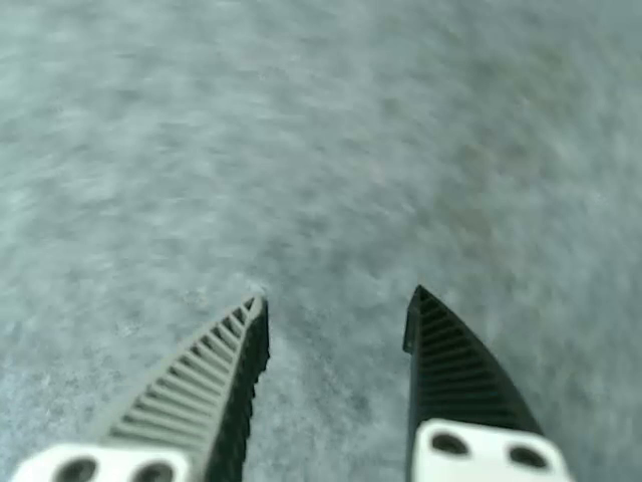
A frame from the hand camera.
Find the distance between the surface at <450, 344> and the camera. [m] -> approximately 0.104 metres
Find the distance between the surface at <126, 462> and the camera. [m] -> approximately 0.070 metres
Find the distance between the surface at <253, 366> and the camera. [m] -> approximately 0.110 metres
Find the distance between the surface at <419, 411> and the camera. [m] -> approximately 0.086 metres
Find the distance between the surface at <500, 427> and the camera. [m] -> approximately 0.081 metres
